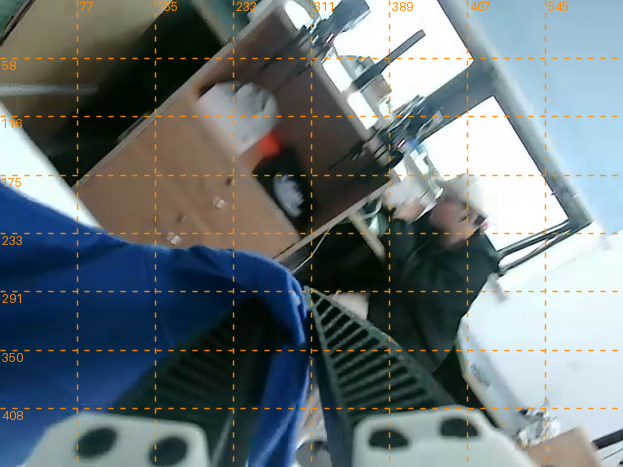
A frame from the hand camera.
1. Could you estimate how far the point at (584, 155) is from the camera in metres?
Approximately 2.04 m.
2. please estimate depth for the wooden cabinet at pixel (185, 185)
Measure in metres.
Approximately 1.18 m.
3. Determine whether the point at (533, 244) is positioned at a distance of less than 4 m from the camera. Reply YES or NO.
YES.
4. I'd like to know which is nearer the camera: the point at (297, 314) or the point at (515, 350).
The point at (297, 314).
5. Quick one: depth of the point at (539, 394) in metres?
Approximately 2.42 m.
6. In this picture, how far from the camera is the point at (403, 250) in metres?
Approximately 1.60 m.
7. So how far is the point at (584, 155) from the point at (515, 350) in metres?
Approximately 1.10 m.
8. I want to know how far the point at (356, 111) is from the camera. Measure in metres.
Approximately 1.22 m.
